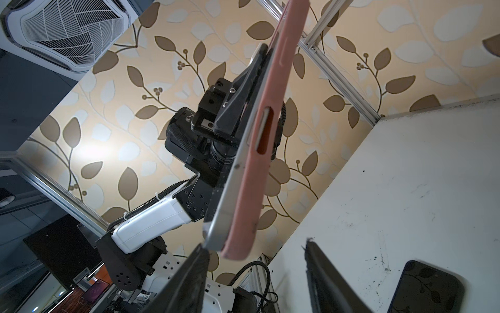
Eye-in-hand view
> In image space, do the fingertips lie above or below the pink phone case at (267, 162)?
below
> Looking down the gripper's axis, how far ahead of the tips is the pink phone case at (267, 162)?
0.9 centimeters
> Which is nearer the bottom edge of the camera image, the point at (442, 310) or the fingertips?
the point at (442, 310)
